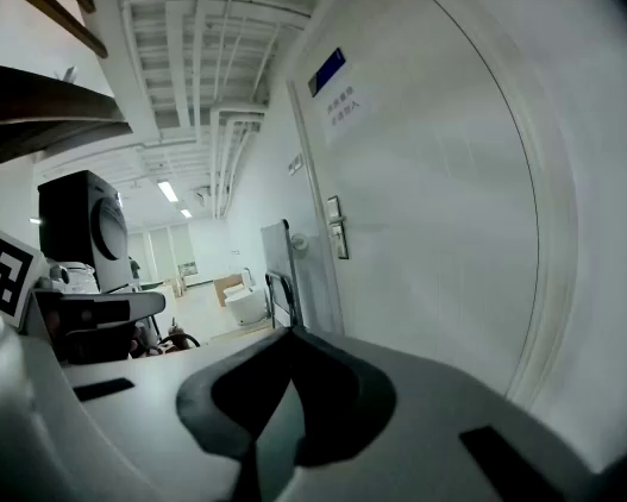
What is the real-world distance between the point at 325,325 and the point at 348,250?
0.711 m

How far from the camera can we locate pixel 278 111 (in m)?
1.182

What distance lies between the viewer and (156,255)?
3.542 m

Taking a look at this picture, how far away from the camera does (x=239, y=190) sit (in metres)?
2.869

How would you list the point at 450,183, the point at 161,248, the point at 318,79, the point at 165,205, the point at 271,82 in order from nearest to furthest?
1. the point at 450,183
2. the point at 318,79
3. the point at 271,82
4. the point at 165,205
5. the point at 161,248

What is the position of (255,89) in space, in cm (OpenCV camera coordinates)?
(-49.3, -144.7, 120.4)

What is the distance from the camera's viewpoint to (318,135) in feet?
2.827

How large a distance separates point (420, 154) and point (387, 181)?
0.158 meters

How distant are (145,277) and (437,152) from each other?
5639mm

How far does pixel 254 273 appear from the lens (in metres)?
3.278

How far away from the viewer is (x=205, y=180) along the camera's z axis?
294.1 centimetres

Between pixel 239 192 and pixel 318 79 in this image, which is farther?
pixel 239 192

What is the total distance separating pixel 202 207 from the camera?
3.661 m

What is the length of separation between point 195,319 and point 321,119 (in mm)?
3676

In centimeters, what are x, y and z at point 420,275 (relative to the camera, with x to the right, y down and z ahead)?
(38.3, 9.0, 60.3)

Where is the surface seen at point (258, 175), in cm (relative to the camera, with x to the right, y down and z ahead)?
(-61.6, -86.3, 187.7)

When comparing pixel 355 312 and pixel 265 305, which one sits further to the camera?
pixel 265 305

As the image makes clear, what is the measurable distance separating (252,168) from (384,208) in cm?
191.3

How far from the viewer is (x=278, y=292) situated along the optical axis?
4.524ft

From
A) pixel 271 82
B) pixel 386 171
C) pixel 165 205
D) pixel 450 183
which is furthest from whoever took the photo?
pixel 165 205

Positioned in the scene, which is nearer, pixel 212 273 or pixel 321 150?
pixel 321 150

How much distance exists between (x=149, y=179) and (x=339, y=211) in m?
3.153

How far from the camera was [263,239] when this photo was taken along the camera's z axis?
1596 mm
